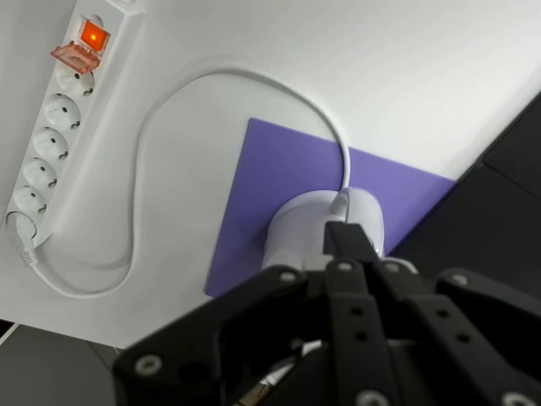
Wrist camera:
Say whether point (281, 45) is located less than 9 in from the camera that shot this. no
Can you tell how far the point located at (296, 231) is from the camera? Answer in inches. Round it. The point located at (296, 231) sits about 16 in away.
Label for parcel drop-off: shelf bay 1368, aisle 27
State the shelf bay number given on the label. Bay 1368
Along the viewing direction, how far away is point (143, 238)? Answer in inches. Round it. Approximately 21 in.
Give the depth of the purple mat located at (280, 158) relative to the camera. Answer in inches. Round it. Roughly 18 in.
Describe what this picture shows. A black robotic gripper is over a rounded white object with a cord, which sits on a purple mat on a white table near a power strip with a lit orange switch.
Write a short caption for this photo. Gripper above a corded white appliance
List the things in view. A white power strip, a white cord, a rounded white object, a purple mat, a white table and a black gripper.
